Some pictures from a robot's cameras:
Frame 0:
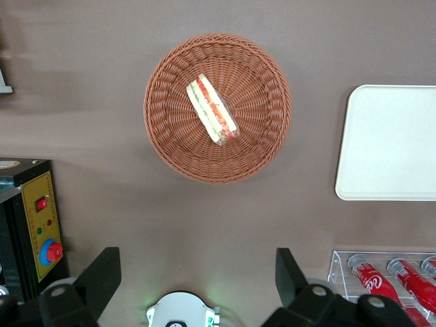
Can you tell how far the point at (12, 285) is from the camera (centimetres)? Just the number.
54.7
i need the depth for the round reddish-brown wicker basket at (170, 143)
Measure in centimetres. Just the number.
57.0
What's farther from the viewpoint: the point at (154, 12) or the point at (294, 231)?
point at (294, 231)
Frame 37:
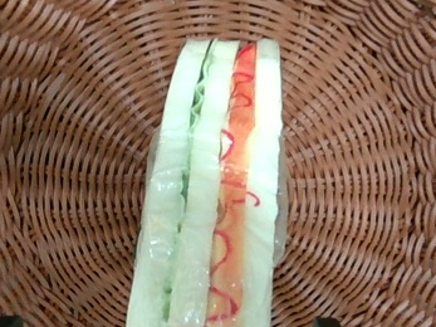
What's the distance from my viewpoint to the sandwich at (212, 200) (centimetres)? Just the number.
18.4
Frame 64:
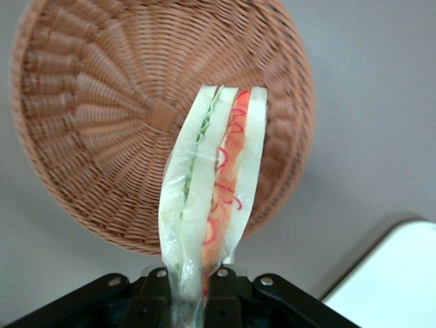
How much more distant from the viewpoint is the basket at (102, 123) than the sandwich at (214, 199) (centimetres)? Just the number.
15.9
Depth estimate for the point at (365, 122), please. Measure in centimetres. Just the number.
27.2
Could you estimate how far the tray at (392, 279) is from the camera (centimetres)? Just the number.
31.4
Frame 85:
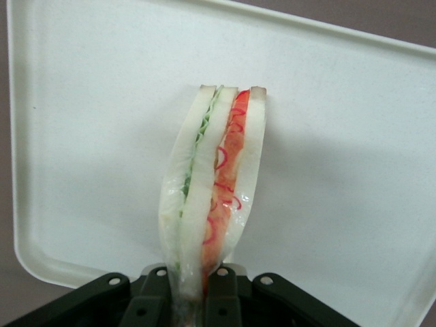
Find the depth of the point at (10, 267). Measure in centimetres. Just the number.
26.6
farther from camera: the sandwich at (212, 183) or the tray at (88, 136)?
tray
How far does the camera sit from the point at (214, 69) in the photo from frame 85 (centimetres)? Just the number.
19.6
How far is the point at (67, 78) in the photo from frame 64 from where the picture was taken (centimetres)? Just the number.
28.4
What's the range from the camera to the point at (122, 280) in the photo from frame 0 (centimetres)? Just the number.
71.0
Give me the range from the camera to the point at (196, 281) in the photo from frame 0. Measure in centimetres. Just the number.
71.2
